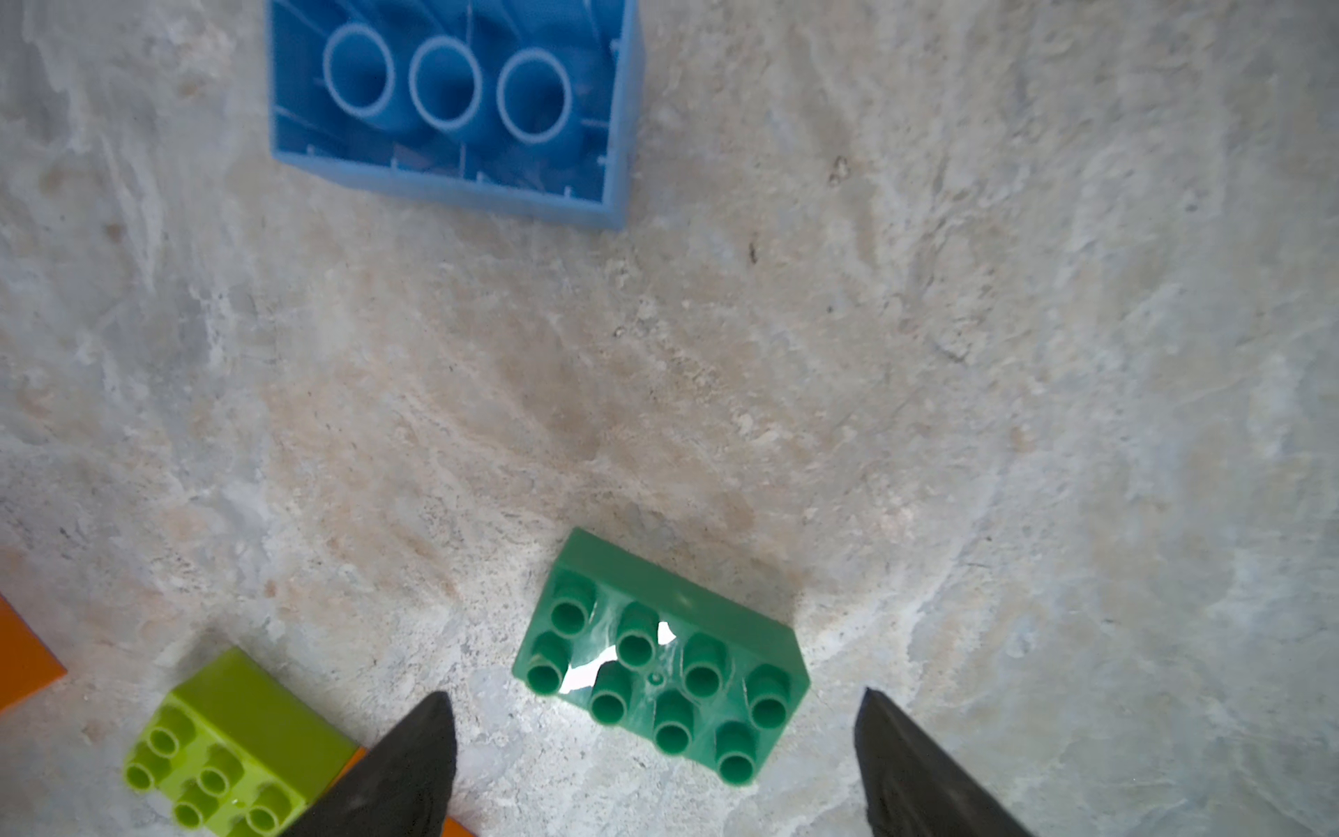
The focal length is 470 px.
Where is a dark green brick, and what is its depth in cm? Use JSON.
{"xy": [660, 667], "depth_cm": 10.8}
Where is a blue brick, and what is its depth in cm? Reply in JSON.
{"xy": [448, 109], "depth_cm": 8.9}
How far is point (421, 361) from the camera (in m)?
0.118
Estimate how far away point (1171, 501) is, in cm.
10.8
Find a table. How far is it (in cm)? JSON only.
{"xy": [1015, 363], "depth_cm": 10.5}
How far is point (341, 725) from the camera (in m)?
0.147
